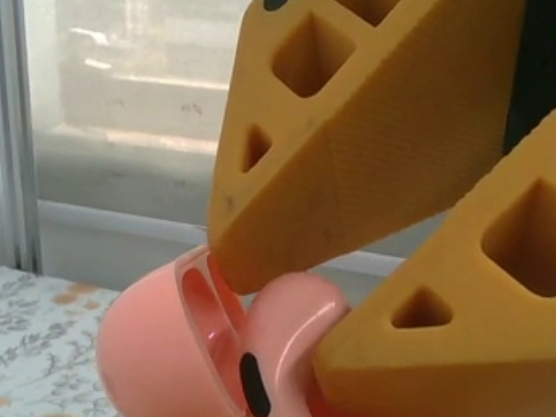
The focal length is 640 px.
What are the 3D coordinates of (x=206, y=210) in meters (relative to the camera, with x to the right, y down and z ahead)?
(-0.093, 0.004, 0.843)

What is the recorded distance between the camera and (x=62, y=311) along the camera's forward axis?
2.370 ft

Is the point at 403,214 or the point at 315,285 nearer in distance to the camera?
the point at 315,285

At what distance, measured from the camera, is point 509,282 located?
0.06 m

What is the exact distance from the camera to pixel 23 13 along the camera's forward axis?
812 mm

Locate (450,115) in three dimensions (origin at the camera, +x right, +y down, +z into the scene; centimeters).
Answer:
(2.6, -1.4, 9.7)

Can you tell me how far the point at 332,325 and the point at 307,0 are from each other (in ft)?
0.14

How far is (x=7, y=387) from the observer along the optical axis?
567mm

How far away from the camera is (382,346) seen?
0.06 metres

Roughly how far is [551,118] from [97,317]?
2.281 ft

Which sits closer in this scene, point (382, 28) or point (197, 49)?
point (382, 28)

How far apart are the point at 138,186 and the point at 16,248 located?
0.604 ft

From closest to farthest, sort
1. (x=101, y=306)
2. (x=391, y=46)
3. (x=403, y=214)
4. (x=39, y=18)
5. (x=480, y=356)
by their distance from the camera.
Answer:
(x=480, y=356) → (x=391, y=46) → (x=403, y=214) → (x=101, y=306) → (x=39, y=18)

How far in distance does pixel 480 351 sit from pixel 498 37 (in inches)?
2.07

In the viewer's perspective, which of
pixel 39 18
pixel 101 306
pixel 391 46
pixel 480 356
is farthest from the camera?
pixel 39 18

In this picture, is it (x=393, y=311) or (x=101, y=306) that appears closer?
(x=393, y=311)

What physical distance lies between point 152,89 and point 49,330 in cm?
32.1

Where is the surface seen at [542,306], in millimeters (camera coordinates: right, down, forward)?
(25, 9, 59)

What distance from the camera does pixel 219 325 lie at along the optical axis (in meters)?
0.08

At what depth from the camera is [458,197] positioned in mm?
116

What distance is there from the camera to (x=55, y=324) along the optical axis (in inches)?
27.19

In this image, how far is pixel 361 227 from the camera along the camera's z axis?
9.9cm
